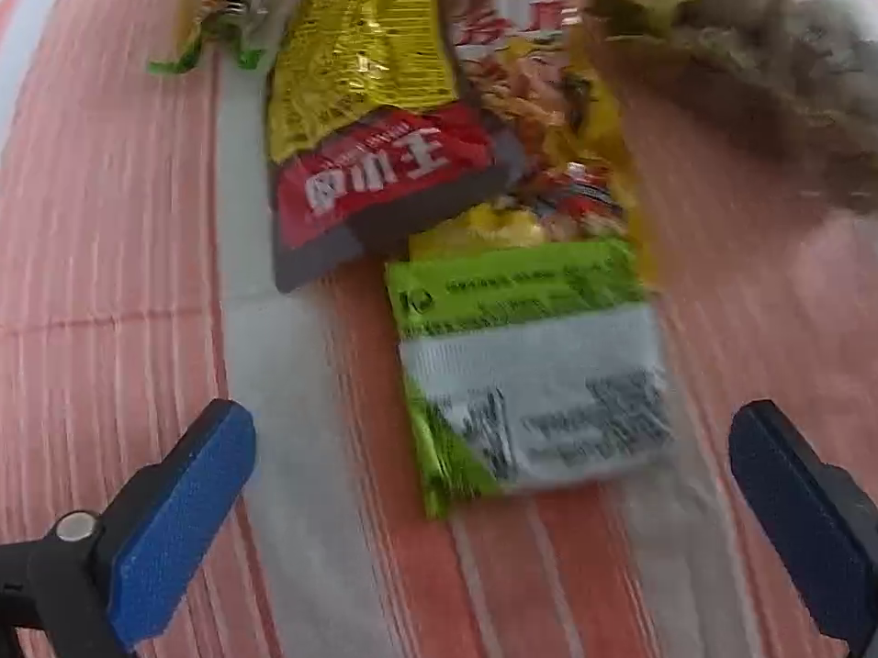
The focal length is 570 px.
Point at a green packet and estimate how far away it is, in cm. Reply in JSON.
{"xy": [529, 354], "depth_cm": 11.2}
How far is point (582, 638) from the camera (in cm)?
9.5
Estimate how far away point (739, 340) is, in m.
0.130
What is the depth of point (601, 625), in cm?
9.7
